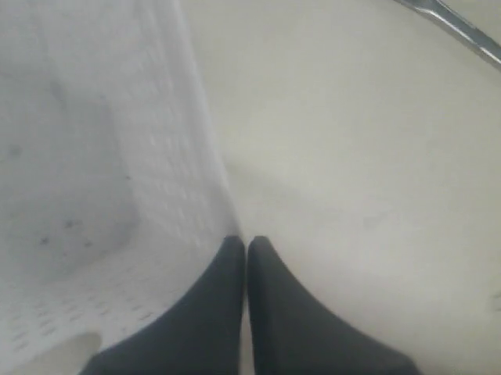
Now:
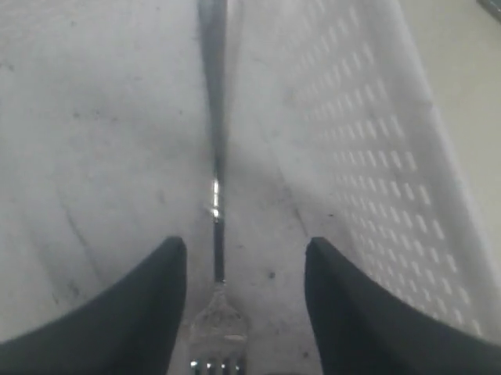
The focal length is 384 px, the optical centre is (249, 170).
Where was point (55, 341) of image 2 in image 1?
on the gripper
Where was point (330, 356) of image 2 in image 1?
on the gripper
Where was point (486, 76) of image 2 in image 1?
out of view
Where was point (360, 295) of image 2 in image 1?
on the gripper
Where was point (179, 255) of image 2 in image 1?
on the gripper
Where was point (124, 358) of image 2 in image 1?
on the gripper
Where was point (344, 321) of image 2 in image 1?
on the gripper
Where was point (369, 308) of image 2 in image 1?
on the gripper
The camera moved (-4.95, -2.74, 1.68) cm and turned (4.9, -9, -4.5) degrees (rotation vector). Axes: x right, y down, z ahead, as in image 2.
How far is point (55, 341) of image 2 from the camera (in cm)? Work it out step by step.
Match in image 1: it moves with the camera, so can't triangulate
Depth by eye ≈ 6.0 cm
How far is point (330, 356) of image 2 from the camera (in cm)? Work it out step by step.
Match in image 1: it moves with the camera, so can't triangulate
Depth by eye ≈ 9.3 cm
